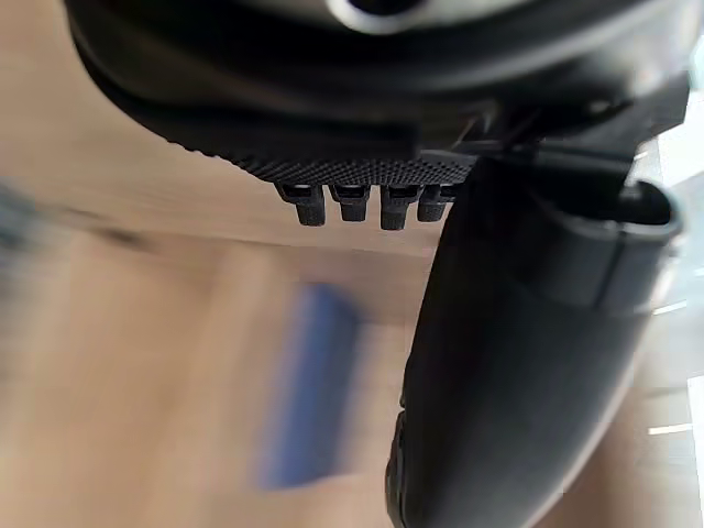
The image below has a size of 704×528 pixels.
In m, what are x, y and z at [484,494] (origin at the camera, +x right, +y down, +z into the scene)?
(0.022, 0.041, 0.063)

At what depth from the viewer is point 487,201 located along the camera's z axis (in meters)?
0.050

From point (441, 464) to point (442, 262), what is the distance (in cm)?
4.1

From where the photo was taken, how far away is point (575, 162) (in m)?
0.045

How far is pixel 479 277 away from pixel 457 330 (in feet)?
0.034

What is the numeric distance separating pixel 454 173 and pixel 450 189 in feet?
0.104

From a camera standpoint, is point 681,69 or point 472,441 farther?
point 472,441

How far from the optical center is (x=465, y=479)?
0.208ft

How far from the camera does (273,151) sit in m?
0.054

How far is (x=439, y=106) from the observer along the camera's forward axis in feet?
0.145

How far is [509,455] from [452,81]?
60 mm

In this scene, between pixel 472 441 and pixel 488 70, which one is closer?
pixel 488 70

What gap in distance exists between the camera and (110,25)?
41 millimetres

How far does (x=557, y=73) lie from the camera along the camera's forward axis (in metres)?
0.040

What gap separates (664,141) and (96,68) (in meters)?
0.236

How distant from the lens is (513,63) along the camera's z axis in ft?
0.128

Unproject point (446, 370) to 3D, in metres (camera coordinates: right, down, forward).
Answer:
(0.014, 0.017, 0.060)

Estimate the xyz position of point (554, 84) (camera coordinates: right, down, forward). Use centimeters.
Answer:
(2.3, -2.4, 4.1)

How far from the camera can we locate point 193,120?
50mm

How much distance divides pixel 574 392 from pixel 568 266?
0.021 m
